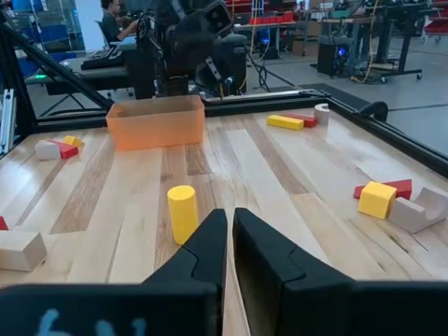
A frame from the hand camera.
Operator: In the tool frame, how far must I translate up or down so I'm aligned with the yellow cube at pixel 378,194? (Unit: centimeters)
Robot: The up/down move of the end effector in its own frame that lines it up with the yellow cube at pixel 378,194 is 9.1 centimeters down.
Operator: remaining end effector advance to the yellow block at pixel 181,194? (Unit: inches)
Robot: Along the gripper's pointing direction, the yellow block at pixel 181,194 lies ahead of the fingertips by 7.6 inches.
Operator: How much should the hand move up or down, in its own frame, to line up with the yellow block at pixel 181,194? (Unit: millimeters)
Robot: For the arm to point straight at the yellow block at pixel 181,194, its up/down shift in the gripper's own frame is 78 millimeters down.
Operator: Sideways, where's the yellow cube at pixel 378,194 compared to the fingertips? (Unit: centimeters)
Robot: The TCP must translate sideways to align with the yellow cube at pixel 378,194, by 19.5 centimeters to the right.
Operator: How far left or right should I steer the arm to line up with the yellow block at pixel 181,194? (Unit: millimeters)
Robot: The side offset from the fingertips to the yellow block at pixel 181,194 works out to 30 millimeters to the left.
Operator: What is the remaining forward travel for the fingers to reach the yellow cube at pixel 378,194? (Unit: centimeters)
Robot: The approach-axis offset between the TCP and the yellow cube at pixel 378,194 is 22.0 centimeters.
